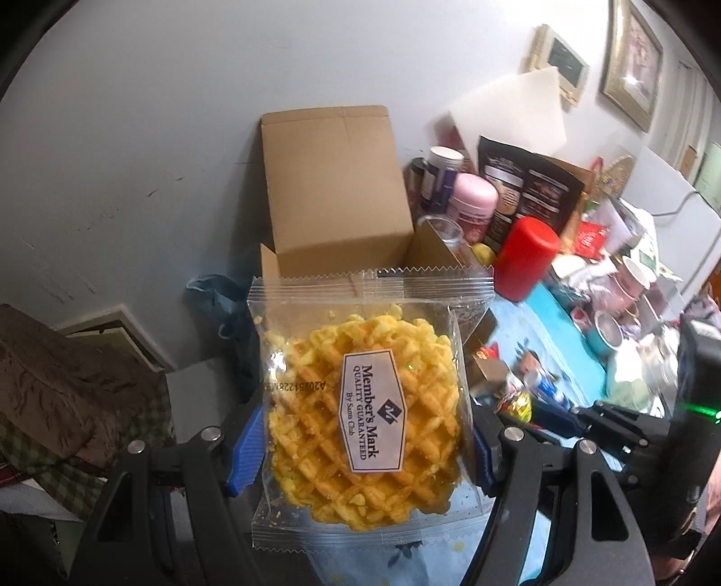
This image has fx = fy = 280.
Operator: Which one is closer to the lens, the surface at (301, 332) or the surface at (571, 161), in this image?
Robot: The surface at (301, 332).
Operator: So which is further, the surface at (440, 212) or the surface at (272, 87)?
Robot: The surface at (440, 212) lies farther out.
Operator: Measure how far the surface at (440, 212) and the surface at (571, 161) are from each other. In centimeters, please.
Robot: Looks like 61.4cm.
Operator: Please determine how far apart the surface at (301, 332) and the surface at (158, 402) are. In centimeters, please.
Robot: Estimated: 73.0cm.
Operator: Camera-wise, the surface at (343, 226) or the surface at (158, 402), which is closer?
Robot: The surface at (343, 226), by the look of it.
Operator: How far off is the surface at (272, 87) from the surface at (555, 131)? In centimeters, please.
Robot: About 66.7cm, straight-line.
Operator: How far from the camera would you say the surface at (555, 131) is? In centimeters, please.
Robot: Roughly 47.0cm from the viewpoint.
